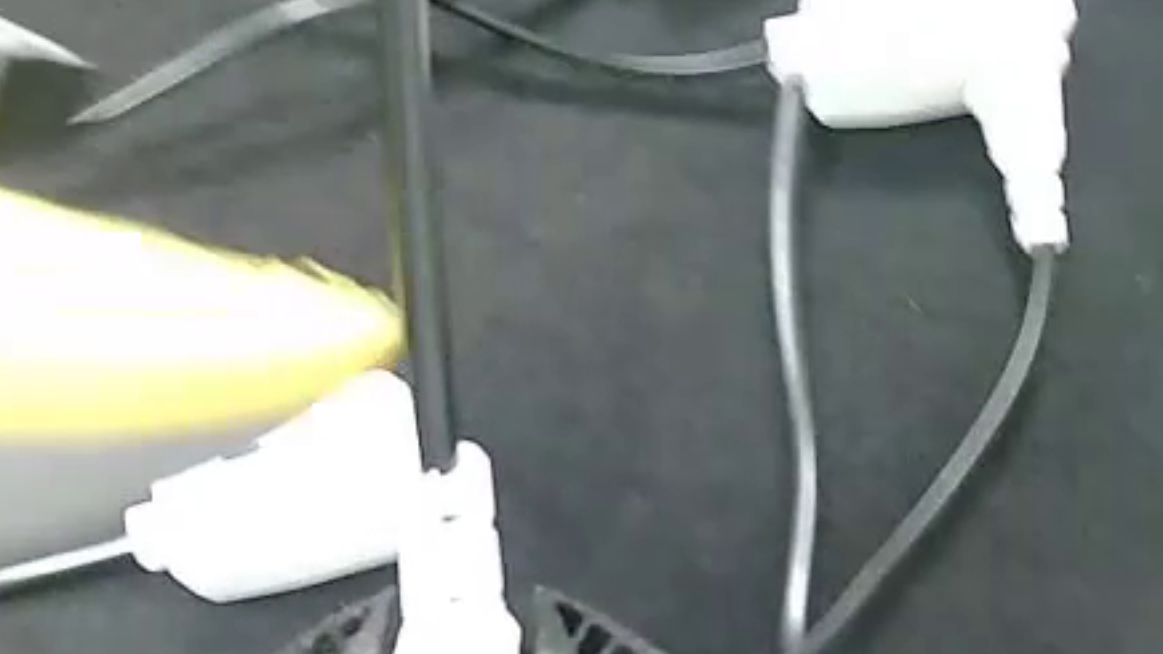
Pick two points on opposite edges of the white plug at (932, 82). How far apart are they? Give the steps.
Real span ≈ 5.5 cm
Edges: (778, 77), (1060, 87)
Span in pixels = √((1060 - 778)² + (87 - 77)²) = 282 px
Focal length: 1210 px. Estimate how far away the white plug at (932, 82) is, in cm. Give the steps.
Distance from the camera = focal length · real span / span in pixels = 1210 · 5.5 / 282 = 23.6 cm
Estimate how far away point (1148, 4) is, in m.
0.27
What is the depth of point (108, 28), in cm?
27.1
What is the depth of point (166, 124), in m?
0.26
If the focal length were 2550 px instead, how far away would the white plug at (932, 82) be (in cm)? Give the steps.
Distance from the camera = focal length · real span / span in pixels = 2550 · 5.5 / 282 = 49.7 cm
